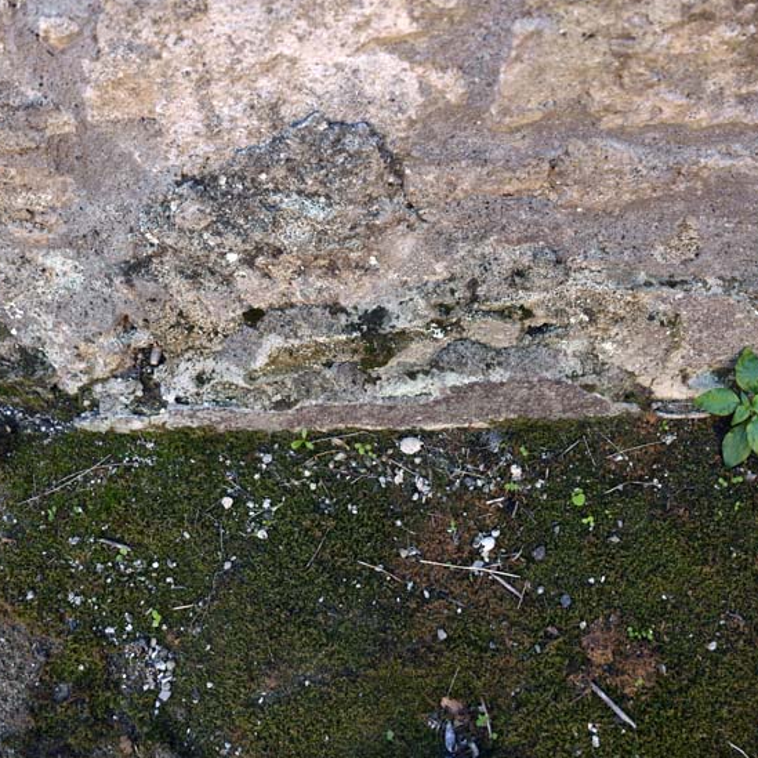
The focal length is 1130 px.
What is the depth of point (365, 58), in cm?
58.1
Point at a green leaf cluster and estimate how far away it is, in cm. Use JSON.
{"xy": [754, 413], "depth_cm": 74.8}
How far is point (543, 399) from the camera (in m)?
0.77
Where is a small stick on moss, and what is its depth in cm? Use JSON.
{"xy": [76, 478], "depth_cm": 77.3}
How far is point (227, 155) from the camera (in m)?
0.61
